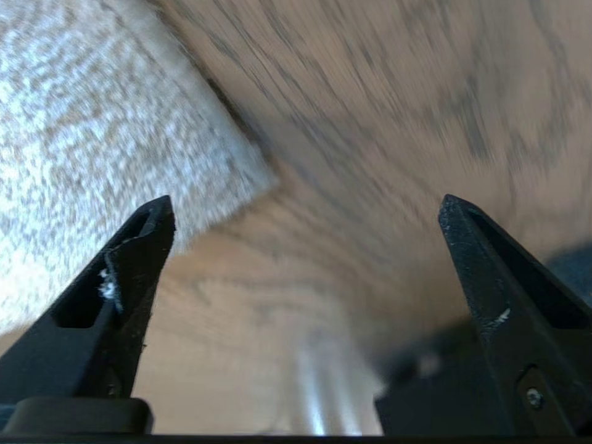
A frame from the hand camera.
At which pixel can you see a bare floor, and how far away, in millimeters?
[372, 184], 225 mm

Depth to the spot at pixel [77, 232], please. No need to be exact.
about 168 mm

